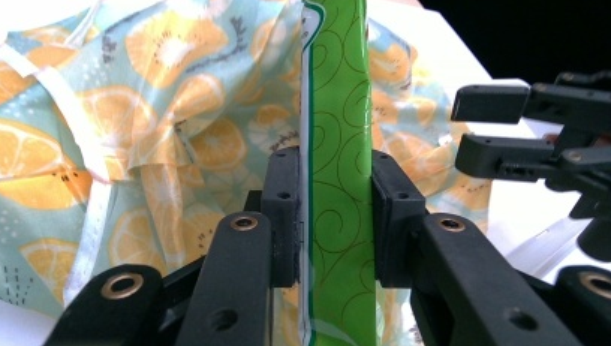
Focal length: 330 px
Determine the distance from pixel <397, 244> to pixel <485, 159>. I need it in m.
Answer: 0.113 m
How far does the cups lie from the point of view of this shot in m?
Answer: no cups visible
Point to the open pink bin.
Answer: not in this picture
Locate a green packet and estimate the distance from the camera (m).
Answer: <337, 175>, 0.081 m
